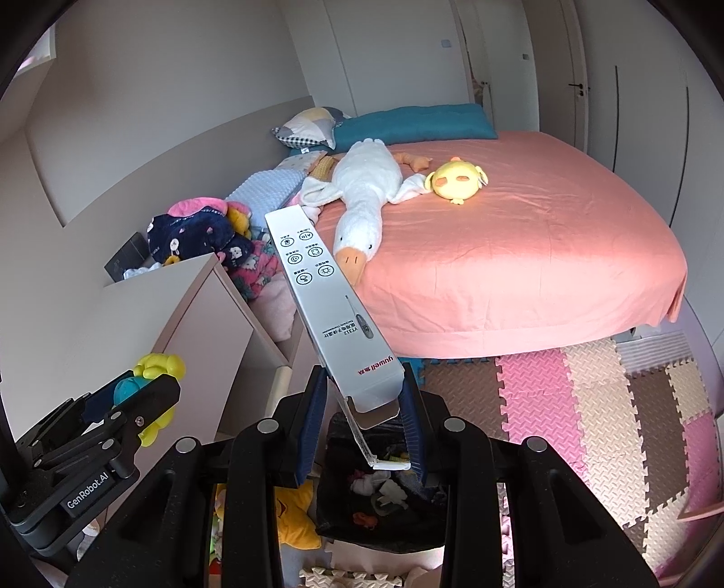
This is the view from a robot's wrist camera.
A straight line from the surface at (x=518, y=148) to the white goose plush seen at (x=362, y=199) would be 113.8 centimeters long.
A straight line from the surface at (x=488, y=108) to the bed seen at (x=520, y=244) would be 362.2 centimeters long.
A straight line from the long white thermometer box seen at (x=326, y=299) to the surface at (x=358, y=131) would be 180.2 centimeters long.
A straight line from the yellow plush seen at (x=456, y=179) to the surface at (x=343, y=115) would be 147.4 centimeters long.
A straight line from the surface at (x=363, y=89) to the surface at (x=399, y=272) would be 242.1 centimeters long.
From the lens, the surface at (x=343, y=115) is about 179.0 centimeters away.
